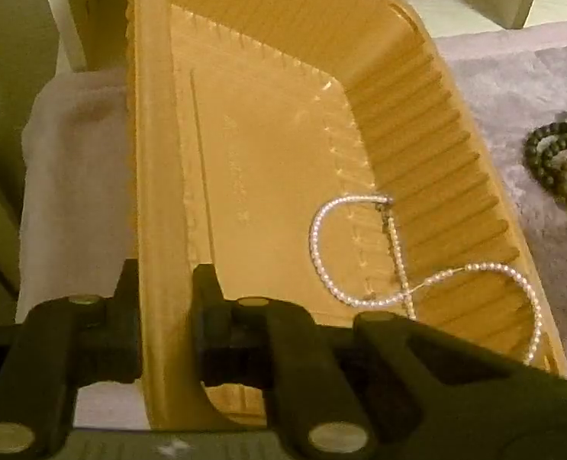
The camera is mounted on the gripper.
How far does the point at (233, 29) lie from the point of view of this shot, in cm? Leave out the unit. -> 31.3
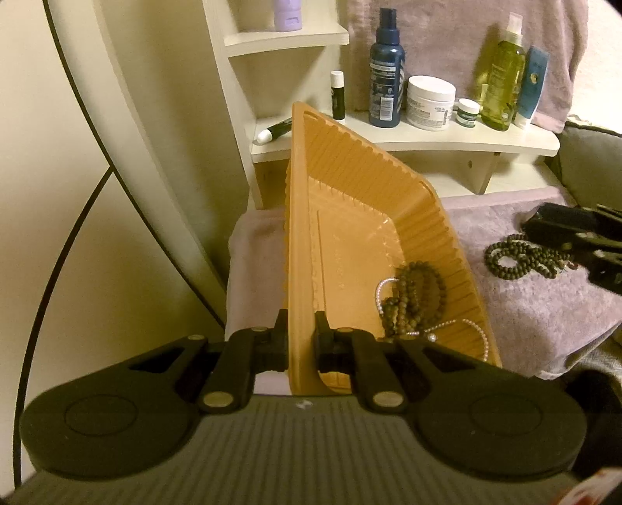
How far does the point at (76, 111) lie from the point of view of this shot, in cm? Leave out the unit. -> 25.1
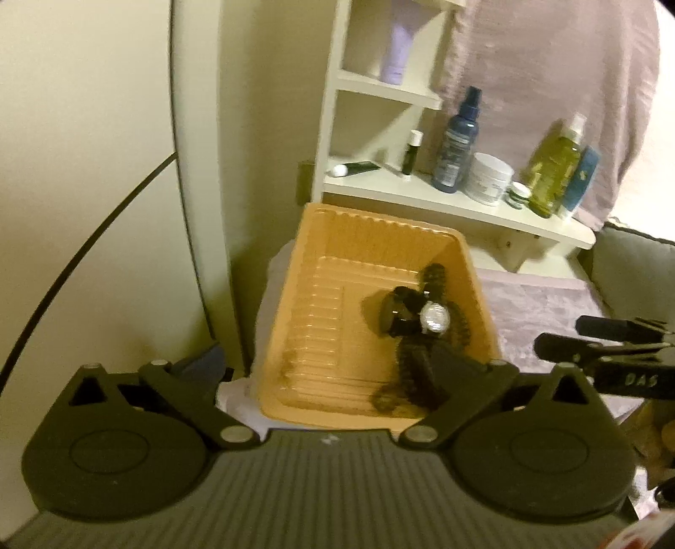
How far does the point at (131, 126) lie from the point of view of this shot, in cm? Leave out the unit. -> 27.6
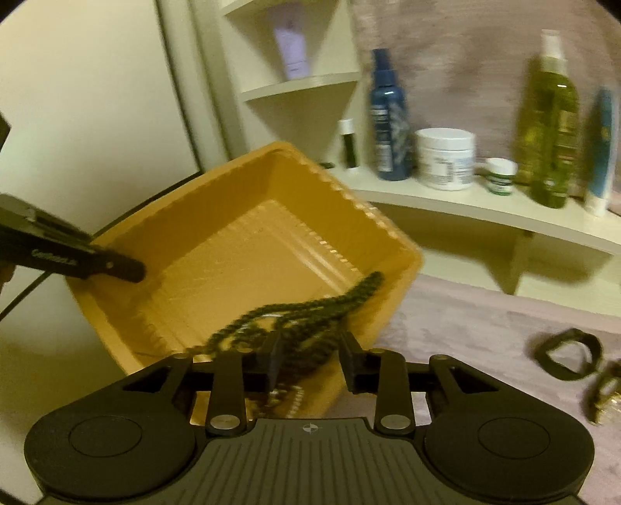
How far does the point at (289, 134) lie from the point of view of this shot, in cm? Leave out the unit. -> 41.1
